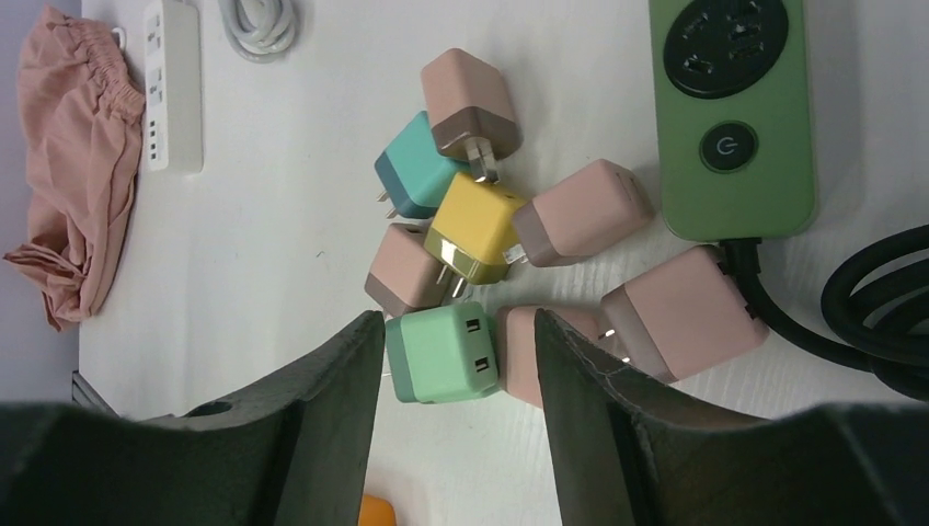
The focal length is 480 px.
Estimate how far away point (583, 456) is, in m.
0.089
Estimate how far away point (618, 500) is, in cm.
7.0
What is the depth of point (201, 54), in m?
0.449
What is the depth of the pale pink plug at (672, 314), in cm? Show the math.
Real size: about 3.9 cm
Opposite edges: (650, 271), (701, 370)
Size in the image = sqrt((701 - 650)^2 + (370 - 271)^2) = 111 px
Distance = focal length * real size / size in the image = 480 * 3.9 / 111 = 16.9 cm
